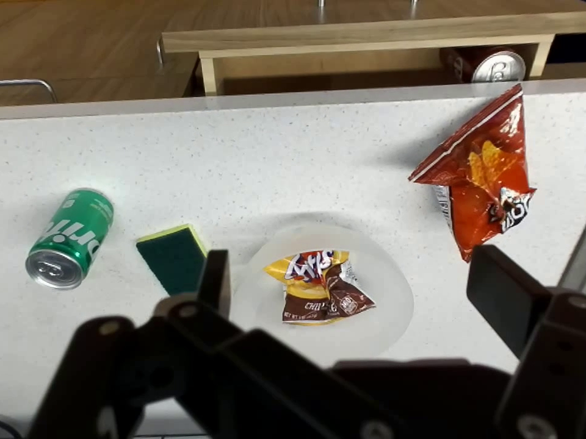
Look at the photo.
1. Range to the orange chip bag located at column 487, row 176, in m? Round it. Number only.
0.43
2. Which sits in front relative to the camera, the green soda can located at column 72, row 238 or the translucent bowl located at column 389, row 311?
green soda can
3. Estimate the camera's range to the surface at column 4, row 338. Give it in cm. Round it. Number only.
63
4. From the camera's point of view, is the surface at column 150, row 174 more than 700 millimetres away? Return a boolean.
False
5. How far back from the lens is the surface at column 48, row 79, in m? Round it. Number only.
0.61
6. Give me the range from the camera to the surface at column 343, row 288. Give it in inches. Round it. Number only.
22
